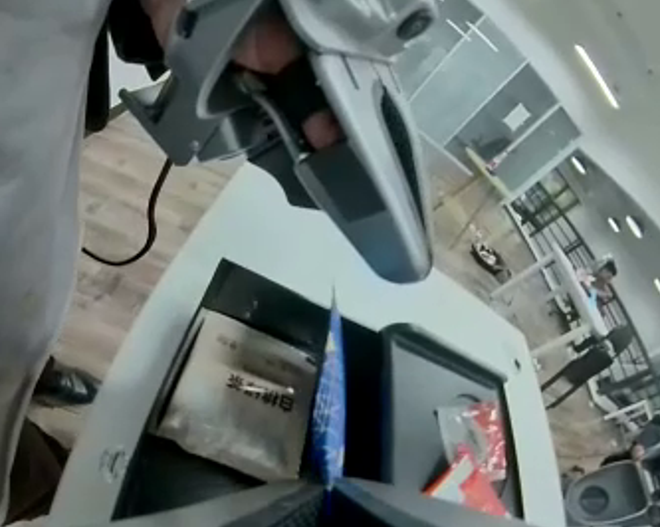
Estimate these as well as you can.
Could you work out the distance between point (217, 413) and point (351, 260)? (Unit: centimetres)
approx. 23.3 cm
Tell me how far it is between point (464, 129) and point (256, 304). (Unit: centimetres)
approx. 532.0 cm
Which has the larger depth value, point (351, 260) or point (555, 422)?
point (555, 422)
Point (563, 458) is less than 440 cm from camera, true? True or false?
true
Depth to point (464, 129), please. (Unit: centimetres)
approx. 451.8 cm
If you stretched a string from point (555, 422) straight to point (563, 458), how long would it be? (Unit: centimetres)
approx. 33.3 cm
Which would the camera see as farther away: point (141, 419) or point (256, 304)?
point (256, 304)
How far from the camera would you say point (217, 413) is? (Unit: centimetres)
approx. 14.6 cm
